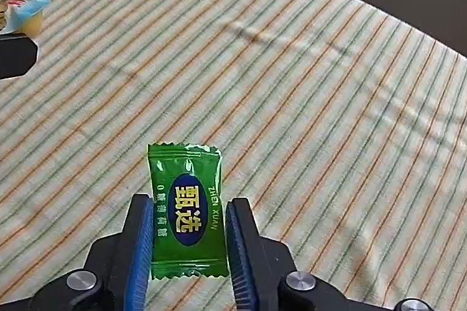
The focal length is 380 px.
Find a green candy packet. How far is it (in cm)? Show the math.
Pixel: (184, 170)
Endpoints: (186, 144), (189, 275)
Span in pixels = √((189 - 186)² + (275 - 144)²) = 131 px
True span ≈ 4.3 cm
Depth = focal length × true span / span in pixels = 380 × 4.3 / 131 = 12.5 cm
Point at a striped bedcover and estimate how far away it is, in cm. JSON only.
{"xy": [402, 173], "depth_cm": 16.8}
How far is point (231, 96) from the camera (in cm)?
19.9
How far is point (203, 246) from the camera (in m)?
0.112
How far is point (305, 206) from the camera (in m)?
0.164
